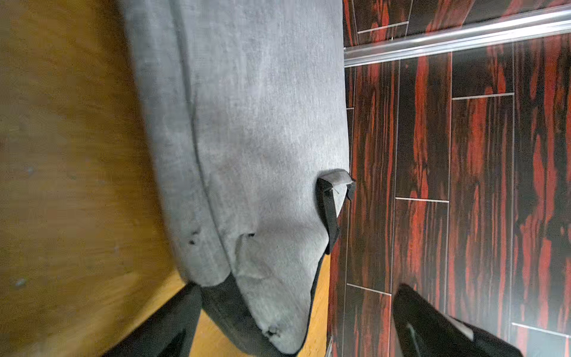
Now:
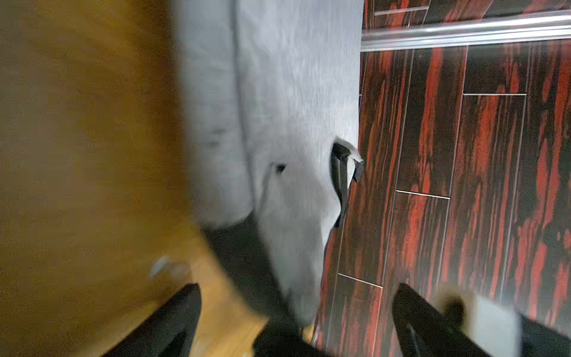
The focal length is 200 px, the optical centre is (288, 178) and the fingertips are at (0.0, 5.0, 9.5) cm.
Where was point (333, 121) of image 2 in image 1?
[313, 161]
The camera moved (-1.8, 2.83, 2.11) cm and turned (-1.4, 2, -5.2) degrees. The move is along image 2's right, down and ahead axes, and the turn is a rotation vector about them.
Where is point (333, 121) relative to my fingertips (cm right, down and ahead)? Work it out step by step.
Same point in image 1: (313, 161)
Lens distortion: small
Without the rotation = (313, 161) rotated by (1.4, -2, 5.2) degrees = (308, 158)
Shift in y = 158 - 121 = 37 px
Pixels from centre = 158 - 178 = -20 px
Depth = (focal length × move down - pixels from centre × move ahead) / shift = (200 × 2.83 - (-20) × 2.11) / 37 = (566 - (-42.2)) / 37 = 608.2 / 37 = 16.4 cm
Right of the camera ≈ 3.7 cm
Down from the camera ≈ -4.4 cm
From the fingertips = (right, down, depth) - fingertips = (3.7, -4.4, 16.4) - (0.0, 5.0, 9.5) = (3.7, -9.4, 6.9) cm
Between the fingers? no
